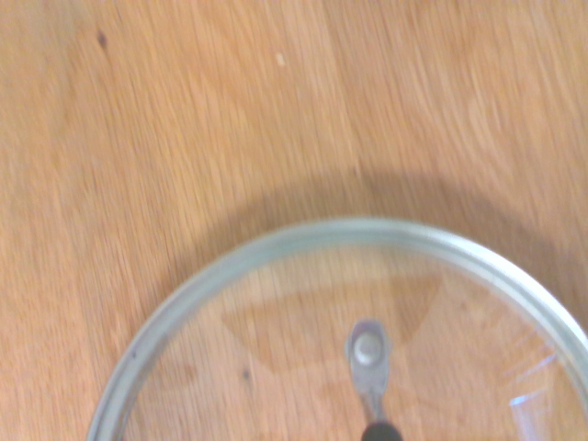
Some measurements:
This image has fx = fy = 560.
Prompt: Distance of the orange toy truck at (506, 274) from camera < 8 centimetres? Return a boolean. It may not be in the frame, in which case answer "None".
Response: None

Prompt: Estimate, in the real 3D scene, the distance from the lid at (276, 240) to pixel (30, 412). (Unit: cm) Just the number. It may not be in the frame, in which case answer "None".
Response: 9.8

